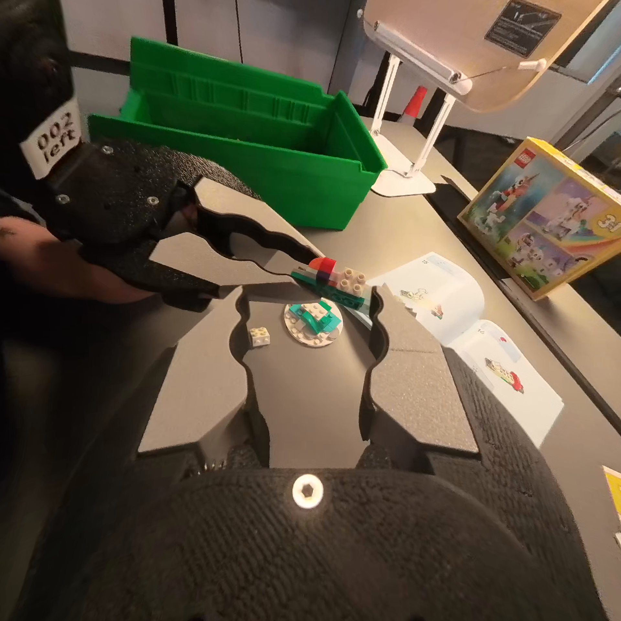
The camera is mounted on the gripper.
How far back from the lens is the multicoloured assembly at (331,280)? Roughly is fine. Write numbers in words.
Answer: sixteen centimetres
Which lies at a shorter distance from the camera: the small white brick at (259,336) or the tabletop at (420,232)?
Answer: the small white brick
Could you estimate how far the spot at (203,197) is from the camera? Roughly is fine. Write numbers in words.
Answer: sixteen centimetres
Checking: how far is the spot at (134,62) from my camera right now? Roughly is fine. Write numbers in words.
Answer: thirty-three centimetres
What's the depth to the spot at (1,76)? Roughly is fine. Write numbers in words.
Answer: nine centimetres
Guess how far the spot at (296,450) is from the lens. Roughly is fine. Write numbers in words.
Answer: twenty-one centimetres
